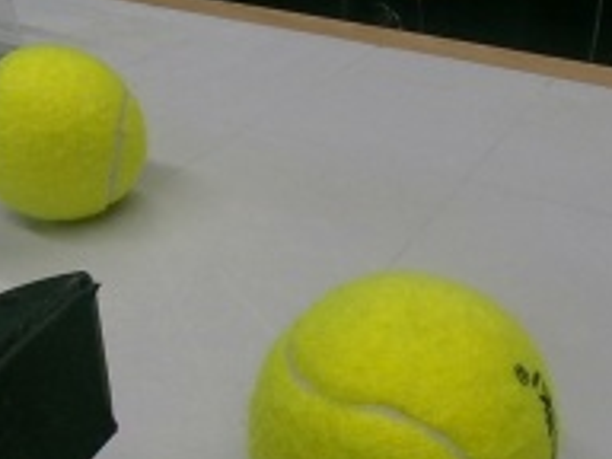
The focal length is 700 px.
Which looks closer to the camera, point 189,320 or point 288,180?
point 189,320

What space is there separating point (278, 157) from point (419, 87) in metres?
0.114

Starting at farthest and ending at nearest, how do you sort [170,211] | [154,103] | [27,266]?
[154,103], [170,211], [27,266]

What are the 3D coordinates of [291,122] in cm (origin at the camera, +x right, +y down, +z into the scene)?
(-0.6, -5.5, 36.6)

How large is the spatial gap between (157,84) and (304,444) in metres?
0.330

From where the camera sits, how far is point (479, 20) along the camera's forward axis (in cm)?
174.2

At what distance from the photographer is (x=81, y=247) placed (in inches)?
10.78

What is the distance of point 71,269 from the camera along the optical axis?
0.261 metres

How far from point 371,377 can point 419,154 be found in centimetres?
22.3

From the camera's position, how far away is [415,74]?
0.422m

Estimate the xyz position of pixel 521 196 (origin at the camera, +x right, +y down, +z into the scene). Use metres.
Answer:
(0.094, -0.015, 0.294)

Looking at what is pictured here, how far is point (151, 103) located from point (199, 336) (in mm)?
203

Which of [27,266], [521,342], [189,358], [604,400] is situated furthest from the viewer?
[27,266]

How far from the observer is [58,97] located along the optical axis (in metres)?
0.255

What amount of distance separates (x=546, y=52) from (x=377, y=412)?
5.528ft

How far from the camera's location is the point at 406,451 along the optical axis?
0.377 feet

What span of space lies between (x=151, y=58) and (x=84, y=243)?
0.216 m

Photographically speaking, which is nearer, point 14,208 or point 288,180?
point 14,208

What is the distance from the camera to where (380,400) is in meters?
0.119

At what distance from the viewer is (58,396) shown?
75 mm

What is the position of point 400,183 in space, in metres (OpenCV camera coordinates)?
(0.042, -0.020, 0.307)

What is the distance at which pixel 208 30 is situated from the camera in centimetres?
50.5

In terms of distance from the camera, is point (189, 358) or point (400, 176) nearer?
point (189, 358)
